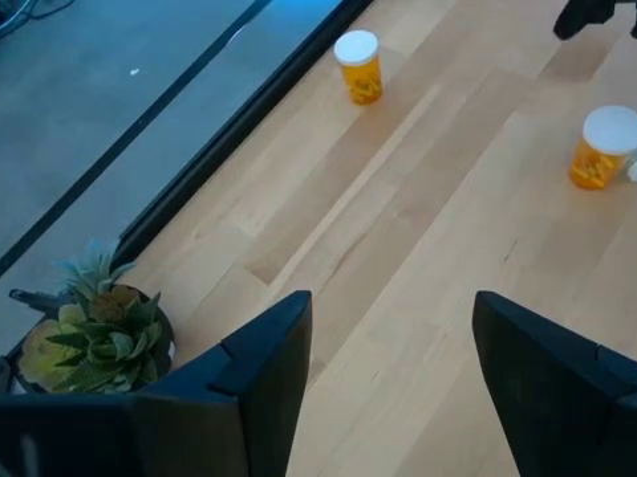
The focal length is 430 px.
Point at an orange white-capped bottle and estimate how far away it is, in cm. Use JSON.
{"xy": [356, 47], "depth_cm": 43.9}
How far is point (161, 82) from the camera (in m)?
1.933
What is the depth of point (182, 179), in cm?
47.7
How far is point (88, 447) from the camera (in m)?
0.036
